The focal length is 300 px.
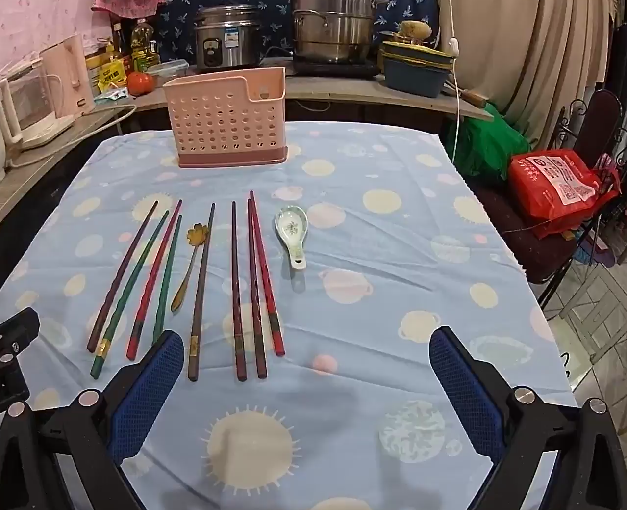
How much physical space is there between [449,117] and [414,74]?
212 mm

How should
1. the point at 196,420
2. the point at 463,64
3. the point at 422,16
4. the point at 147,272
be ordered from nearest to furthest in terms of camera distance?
the point at 196,420 < the point at 147,272 < the point at 422,16 < the point at 463,64

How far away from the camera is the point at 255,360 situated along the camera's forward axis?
0.765 ft

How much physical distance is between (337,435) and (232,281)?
0.17 meters

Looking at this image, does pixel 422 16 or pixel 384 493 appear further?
pixel 422 16

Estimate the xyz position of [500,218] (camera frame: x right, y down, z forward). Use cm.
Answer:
(61.2, -11.7, 85.6)

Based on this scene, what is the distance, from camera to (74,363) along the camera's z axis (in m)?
0.21

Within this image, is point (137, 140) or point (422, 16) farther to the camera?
point (422, 16)

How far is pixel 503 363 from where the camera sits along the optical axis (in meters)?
0.23

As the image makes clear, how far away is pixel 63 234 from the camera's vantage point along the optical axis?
33.8cm

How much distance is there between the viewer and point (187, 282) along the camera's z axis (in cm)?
28.8

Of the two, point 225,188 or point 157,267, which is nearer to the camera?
point 157,267

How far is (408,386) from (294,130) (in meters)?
0.51

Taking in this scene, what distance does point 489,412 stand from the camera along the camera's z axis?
0.211 feet

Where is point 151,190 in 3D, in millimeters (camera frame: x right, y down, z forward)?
(-248, -98, 412)

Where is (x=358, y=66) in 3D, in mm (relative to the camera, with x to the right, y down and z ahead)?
(148, -606, 835)

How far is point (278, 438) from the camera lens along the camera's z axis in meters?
0.19

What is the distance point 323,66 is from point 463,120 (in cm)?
49.1

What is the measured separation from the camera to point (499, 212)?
872 mm

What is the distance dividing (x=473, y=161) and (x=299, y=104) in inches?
23.81

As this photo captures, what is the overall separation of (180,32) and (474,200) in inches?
54.34

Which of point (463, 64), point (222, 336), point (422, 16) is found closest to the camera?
point (222, 336)

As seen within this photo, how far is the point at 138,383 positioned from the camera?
0.242 feet
